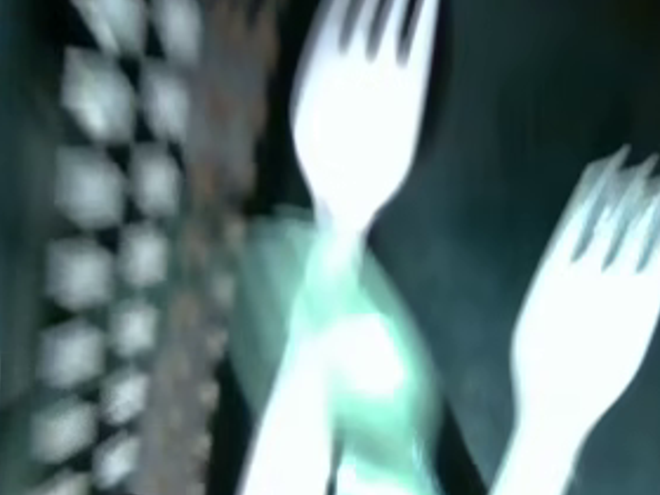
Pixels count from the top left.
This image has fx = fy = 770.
<question>distance from camera to the point at (196, 470)?</question>
<answer>Roughly 177 mm.</answer>
<question>depth of the point at (606, 8)</question>
<answer>Roughly 147 mm.</answer>
<question>Give me the depth of the point at (423, 78).</question>
<answer>Roughly 151 mm.</answer>
